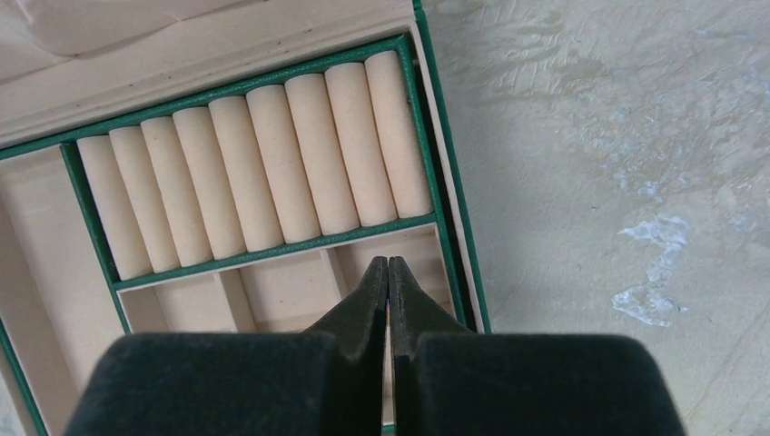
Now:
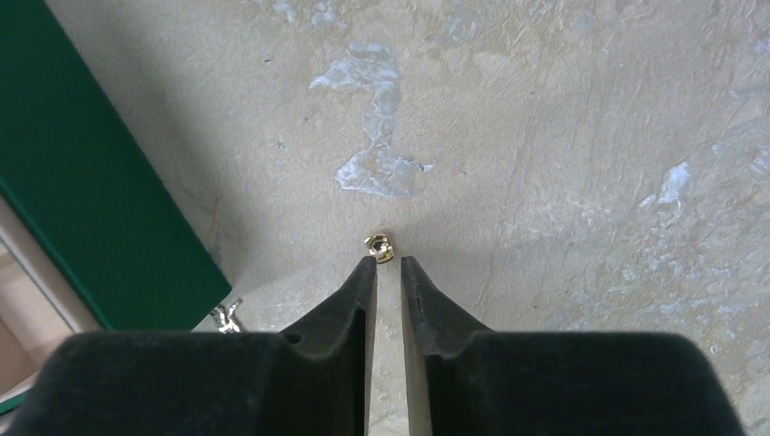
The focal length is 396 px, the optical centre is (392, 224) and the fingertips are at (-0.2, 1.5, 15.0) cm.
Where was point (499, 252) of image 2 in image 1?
[716, 382]
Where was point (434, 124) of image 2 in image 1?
[700, 282]
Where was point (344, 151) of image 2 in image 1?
[625, 282]
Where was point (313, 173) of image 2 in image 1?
[595, 292]
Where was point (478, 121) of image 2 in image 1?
[733, 287]
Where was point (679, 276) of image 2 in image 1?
out of view
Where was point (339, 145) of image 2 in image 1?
[623, 278]
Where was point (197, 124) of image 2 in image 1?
[521, 235]
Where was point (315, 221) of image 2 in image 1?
[582, 325]
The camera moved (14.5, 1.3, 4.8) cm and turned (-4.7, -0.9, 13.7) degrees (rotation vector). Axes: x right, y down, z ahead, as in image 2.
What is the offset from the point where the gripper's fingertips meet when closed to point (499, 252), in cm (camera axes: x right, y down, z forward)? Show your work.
Match in image 1: (716, 382)
Lens distortion: small
With the camera's turn undone = (716, 382) rotated by (4.7, 0.9, -13.7) degrees = (744, 267)
Parallax in x = 744 - 499 = 245 px
Pixels from centre = 744 - 392 = 352 px
Depth = (focal length × move right - pixels from centre × move ahead) / parallax = (396 × 14.5 - 352 × 4.8) / 245 = (5742 - 1689.6) / 245 = 4052.4 / 245 = 16.5 cm
Right of the camera = (x - centre x) × depth / focal length = (499 - 392) × 16.5 / 396 = 4.5 cm
Down from the camera = (y - centre y) × depth / focal length = (252 - 224) × 16.5 / 396 = 1.2 cm
From the fingertips = (right, down, depth) - fingertips = (4.5, 1.2, 16.5) - (-0.2, 1.5, 15.0) = (4.7, -0.3, 1.5) cm
Is that point where the fingertips would close? maybe
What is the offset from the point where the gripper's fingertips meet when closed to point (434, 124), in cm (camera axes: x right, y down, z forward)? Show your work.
Match in image 1: (700, 282)
Lens distortion: small
With the camera's turn undone = (700, 282) rotated by (4.7, 0.9, -13.7) degrees = (711, 174)
Parallax in x = 711 - 434 = 277 px
Pixels from centre = 711 - 392 = 319 px
Depth = (focal length × move right - pixels from centre × move ahead) / parallax = (396 × 14.5 - 319 × 4.8) / 277 = (5742 - 1531.2) / 277 = 4210.8 / 277 = 15.2 cm
Right of the camera = (x - centre x) × depth / focal length = (434 - 392) × 15.2 / 396 = 1.6 cm
Down from the camera = (y - centre y) × depth / focal length = (124 - 224) × 15.2 / 396 = -3.8 cm
From the fingertips = (right, down, depth) - fingertips = (1.6, -3.8, 15.2) - (-0.2, 1.5, 15.0) = (1.8, -5.3, 0.2) cm
Is that point where the fingertips would close? no
